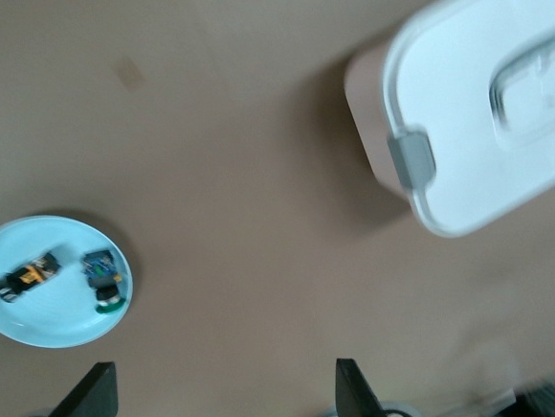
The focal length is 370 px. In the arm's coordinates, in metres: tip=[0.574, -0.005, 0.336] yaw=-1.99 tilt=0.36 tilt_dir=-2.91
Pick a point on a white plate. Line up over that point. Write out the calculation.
White plate: pixel (54, 315)
Going straight down, the gripper lands at: (183, 181)
Error right in the picture ≈ -0.189 m
Error up in the picture ≈ -0.171 m
Picture right, in the arm's axes = (cos(yaw), sin(yaw)) = (cos(-1.99), sin(-1.99)) = (-0.407, -0.913)
Picture up, in the arm's axes = (-sin(yaw), cos(yaw)) = (0.913, -0.407)
Move = error right * picture right + error up * picture up = -0.189 * (-0.407, -0.913) + (-0.171) * (0.913, -0.407) = (-0.079, 0.242) m
Goal = tip + move = (0.574, -0.005) + (-0.079, 0.242) = (0.495, 0.237) m
Length of the move = sqrt((-0.079)^2 + 0.242^2) = 0.255 m
Lined up before the move (within 0.02 m)? 0.255 >= 0.02, so no
